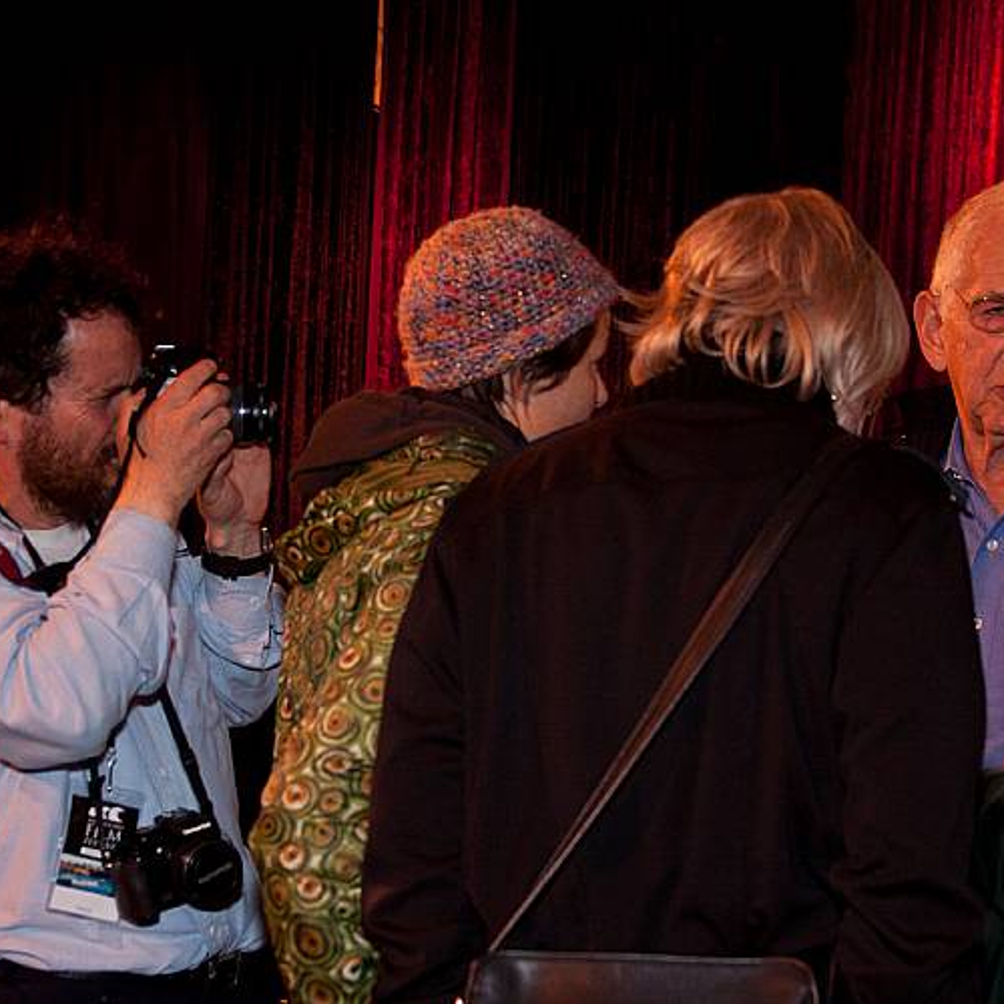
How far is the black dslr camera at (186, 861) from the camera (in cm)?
215.0
